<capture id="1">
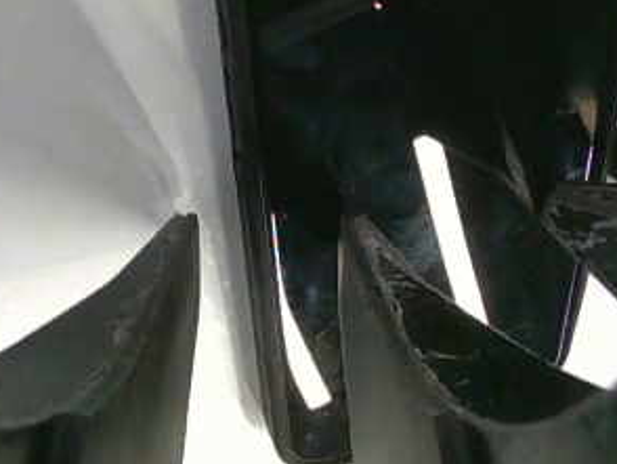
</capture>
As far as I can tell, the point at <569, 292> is nineteen centimetres from the camera.
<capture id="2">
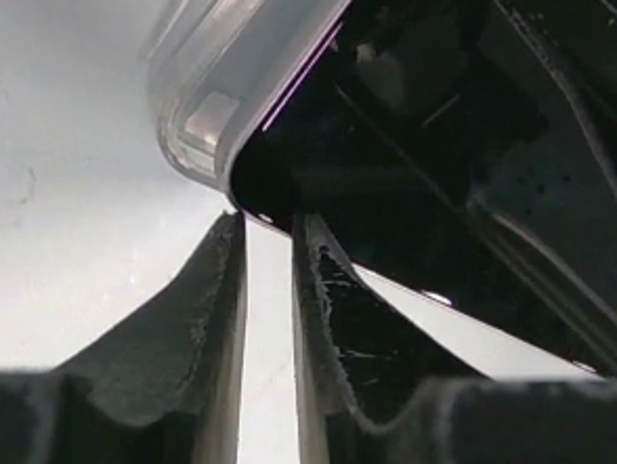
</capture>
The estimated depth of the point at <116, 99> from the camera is fourteen centimetres.
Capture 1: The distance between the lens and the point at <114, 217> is fifteen centimetres.
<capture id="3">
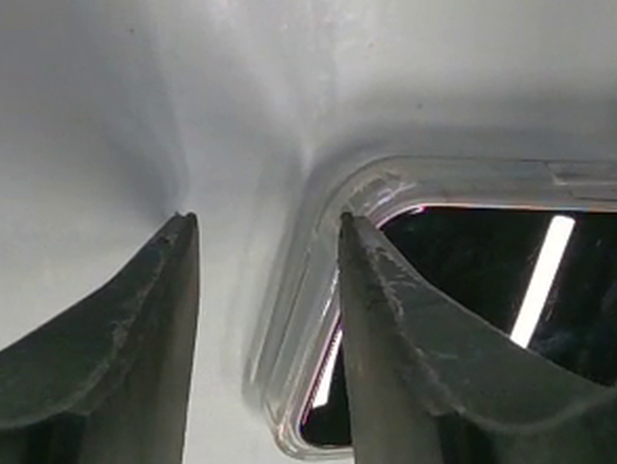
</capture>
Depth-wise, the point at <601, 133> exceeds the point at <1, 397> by eleven centimetres.
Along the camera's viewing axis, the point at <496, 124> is seventeen centimetres out.
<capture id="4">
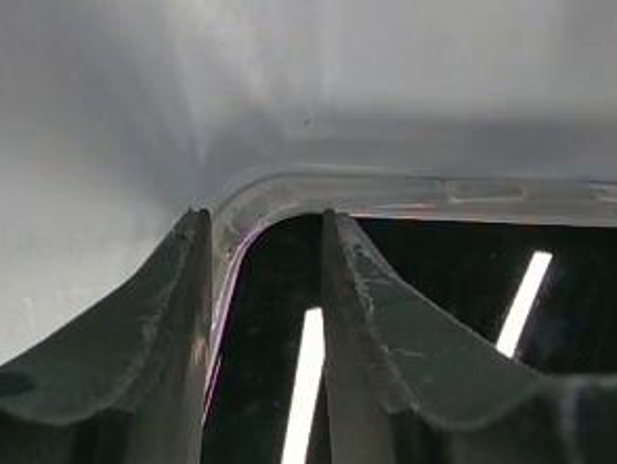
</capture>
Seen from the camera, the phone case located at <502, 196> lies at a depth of seventeen centimetres.
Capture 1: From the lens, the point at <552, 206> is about sixteen centimetres away.
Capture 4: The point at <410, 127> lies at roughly sixteen centimetres from the camera.
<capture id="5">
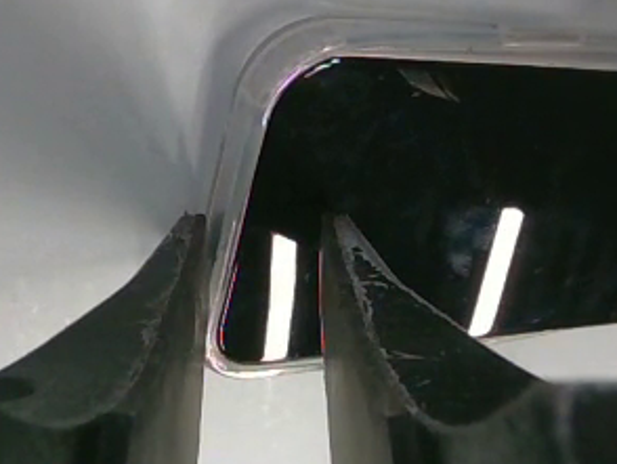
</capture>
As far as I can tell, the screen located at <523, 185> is seventeen centimetres from the camera.
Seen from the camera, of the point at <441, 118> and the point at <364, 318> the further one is the point at <441, 118>.
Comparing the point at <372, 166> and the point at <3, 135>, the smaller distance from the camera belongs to the point at <3, 135>.
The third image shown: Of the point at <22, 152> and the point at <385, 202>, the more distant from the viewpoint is the point at <385, 202>.
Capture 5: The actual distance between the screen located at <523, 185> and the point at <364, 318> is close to eight centimetres.
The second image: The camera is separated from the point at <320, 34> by thirteen centimetres.
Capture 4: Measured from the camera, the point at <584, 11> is sixteen centimetres away.
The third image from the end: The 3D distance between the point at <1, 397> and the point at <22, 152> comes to seven centimetres.
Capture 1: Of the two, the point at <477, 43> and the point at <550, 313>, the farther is the point at <550, 313>.
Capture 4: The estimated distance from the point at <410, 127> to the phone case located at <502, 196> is three centimetres.
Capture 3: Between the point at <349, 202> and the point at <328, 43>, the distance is three centimetres.
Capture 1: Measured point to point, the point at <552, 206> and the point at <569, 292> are three centimetres apart.
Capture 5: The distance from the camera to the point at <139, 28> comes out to twelve centimetres.
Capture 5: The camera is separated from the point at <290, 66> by thirteen centimetres.
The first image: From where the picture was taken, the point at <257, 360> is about eighteen centimetres away.
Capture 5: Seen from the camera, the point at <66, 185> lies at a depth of fourteen centimetres.
